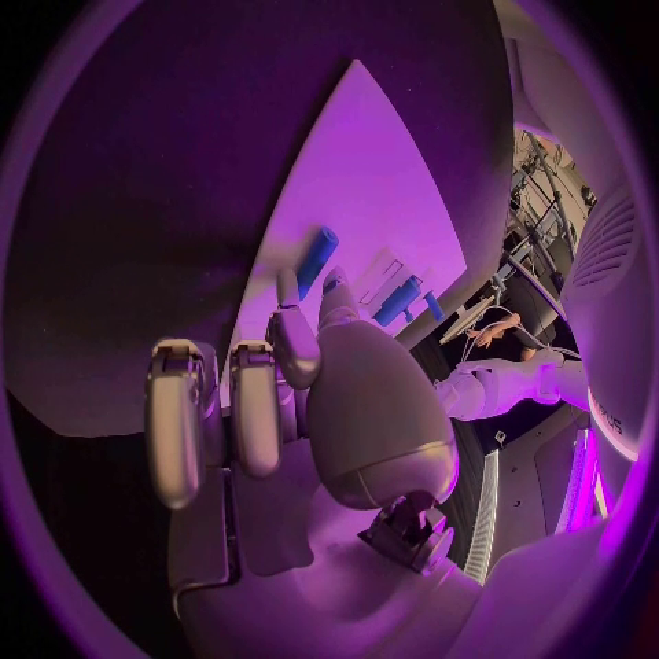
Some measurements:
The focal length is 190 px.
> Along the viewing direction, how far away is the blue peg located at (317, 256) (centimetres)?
12.2 cm
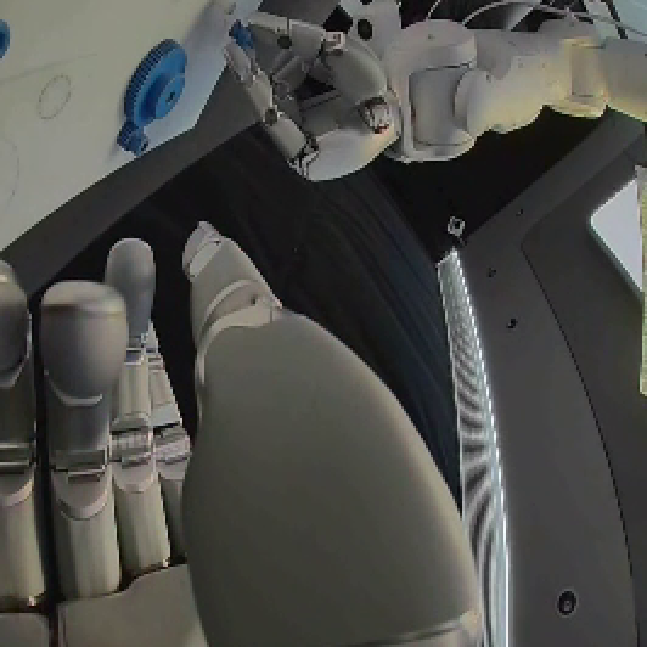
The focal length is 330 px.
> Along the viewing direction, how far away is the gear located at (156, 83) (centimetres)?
19.5 cm
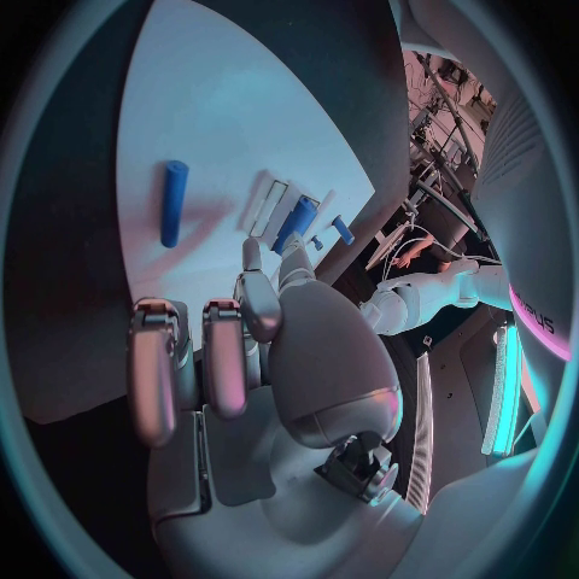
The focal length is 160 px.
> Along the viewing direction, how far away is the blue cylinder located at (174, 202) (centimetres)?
8.4 cm
